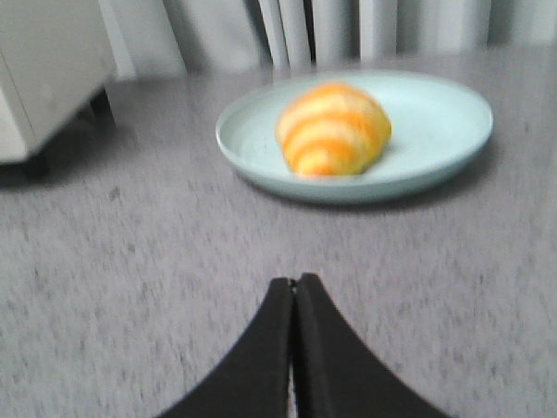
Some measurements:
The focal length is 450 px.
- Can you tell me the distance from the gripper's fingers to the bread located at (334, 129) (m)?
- about 0.19 meters
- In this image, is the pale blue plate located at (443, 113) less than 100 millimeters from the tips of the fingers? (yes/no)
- no
